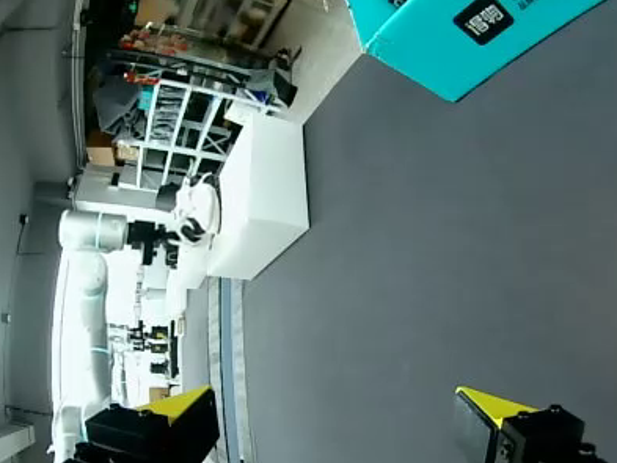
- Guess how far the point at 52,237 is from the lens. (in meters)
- Around 3.87 m.
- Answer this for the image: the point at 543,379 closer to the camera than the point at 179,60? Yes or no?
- Yes.
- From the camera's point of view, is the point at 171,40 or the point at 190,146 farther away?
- The point at 190,146.
